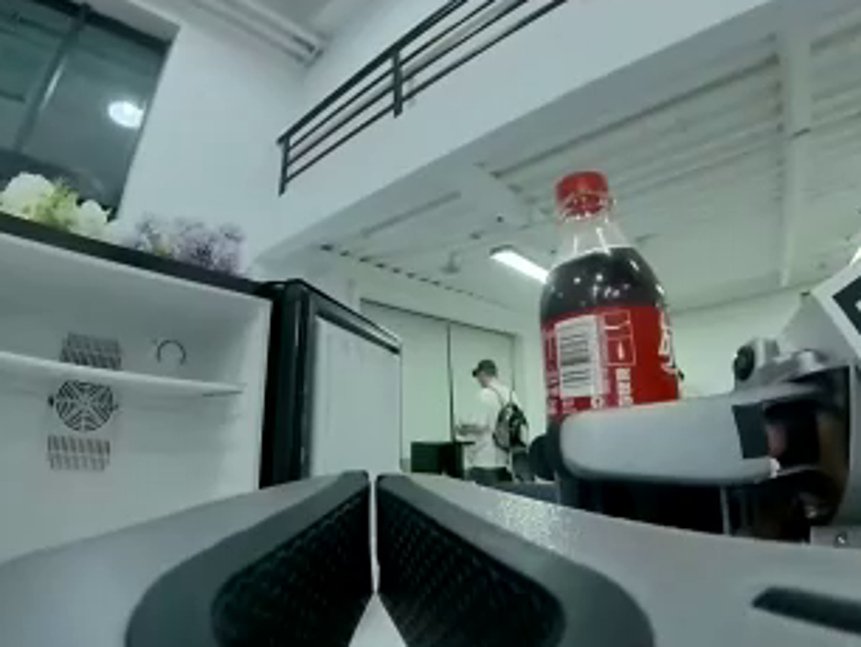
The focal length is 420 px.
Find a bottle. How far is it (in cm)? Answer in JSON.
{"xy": [609, 324], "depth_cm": 17.4}
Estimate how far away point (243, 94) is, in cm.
387.4
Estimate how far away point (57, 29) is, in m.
3.040
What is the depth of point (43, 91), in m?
2.909
